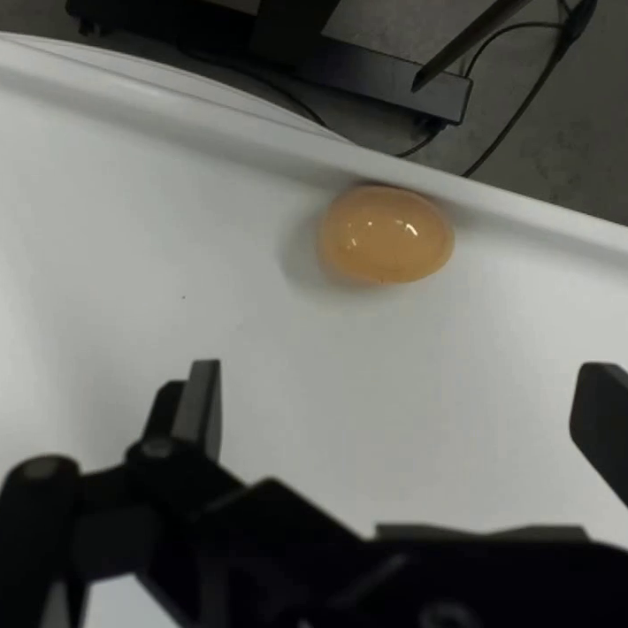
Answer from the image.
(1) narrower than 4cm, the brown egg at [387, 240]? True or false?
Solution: false
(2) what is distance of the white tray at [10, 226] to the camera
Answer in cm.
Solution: about 32.5cm
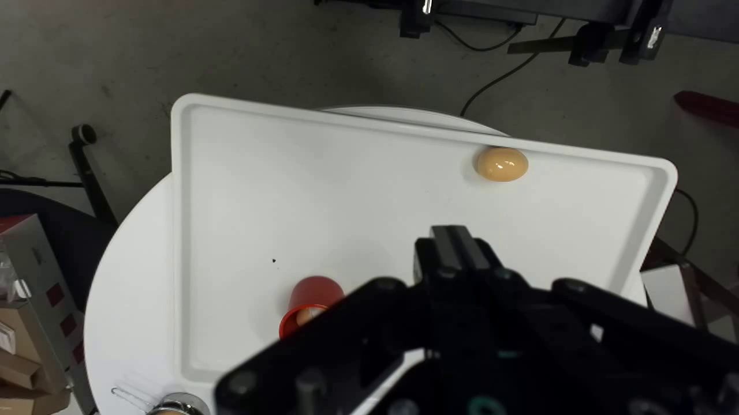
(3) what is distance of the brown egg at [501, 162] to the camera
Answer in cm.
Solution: about 54.5cm
